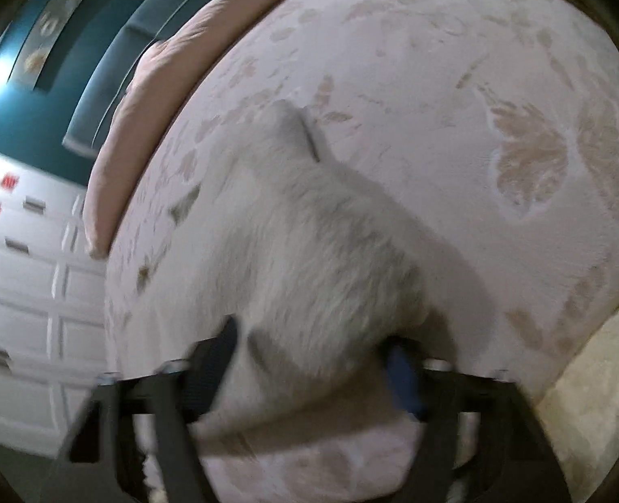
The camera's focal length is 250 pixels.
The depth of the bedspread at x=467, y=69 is 122 mm.
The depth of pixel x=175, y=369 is 70 mm.
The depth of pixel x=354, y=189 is 162 mm.
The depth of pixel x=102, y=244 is 747 mm.
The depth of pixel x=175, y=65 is 504 mm.
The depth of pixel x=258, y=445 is 159 mm.
